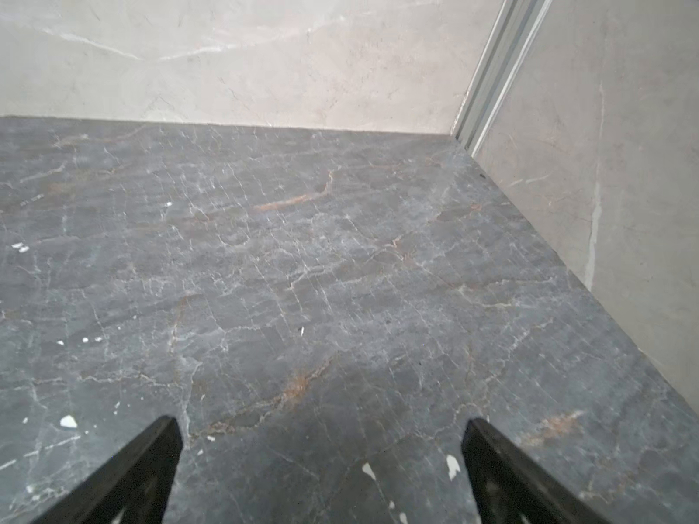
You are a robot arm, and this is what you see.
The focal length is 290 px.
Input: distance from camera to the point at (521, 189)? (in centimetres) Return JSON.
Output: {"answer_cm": 40}
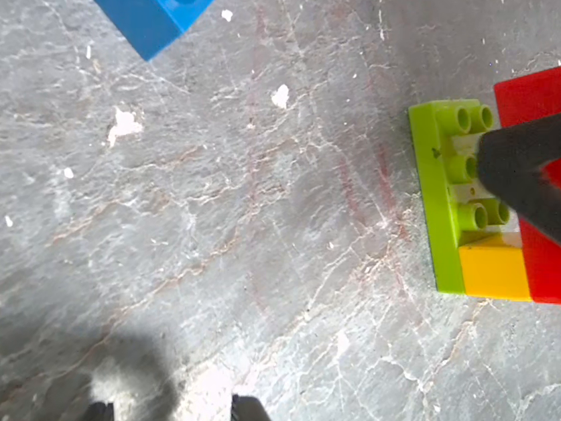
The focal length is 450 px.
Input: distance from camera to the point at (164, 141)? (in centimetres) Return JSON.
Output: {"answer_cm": 11}
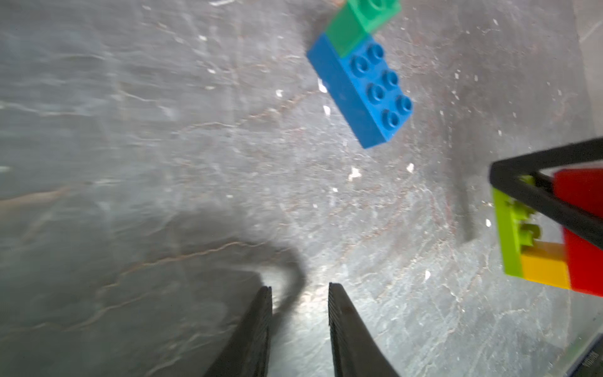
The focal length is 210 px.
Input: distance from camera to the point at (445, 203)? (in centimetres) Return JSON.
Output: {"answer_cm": 17}
